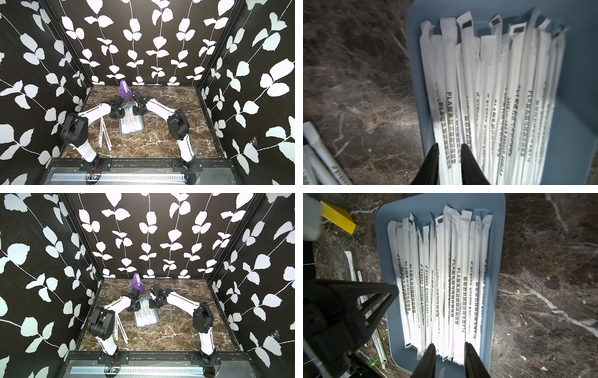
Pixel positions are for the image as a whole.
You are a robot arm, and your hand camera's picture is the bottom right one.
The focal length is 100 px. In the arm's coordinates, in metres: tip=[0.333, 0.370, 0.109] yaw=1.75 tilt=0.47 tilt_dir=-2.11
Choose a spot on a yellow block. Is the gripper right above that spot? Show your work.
Yellow block: pixel (337, 217)
Spot straight below the gripper: (468, 312)
Offset right in the image ≈ -0.281 m
Offset up in the image ≈ 0.169 m
Image right, in the arm's axes = (cos(yaw), sin(yaw)) = (cos(1.75), sin(1.75)) = (-0.178, 0.984)
Image up, in the arm's axes = (-sin(yaw), cos(yaw)) = (-0.984, -0.178)
Move = offset right · image right + offset up · image up = -0.281 · (-0.178, 0.984) + 0.169 · (-0.984, -0.178) = (-0.116, -0.307) m
New position = tip + move = (0.333, 0.370) + (-0.116, -0.307) = (0.217, 0.063) m
Distance to move = √((-0.116)² + (-0.307)²) = 0.328 m
Lined up (within 0.02 m)? 0.328 ≥ 0.02, so no
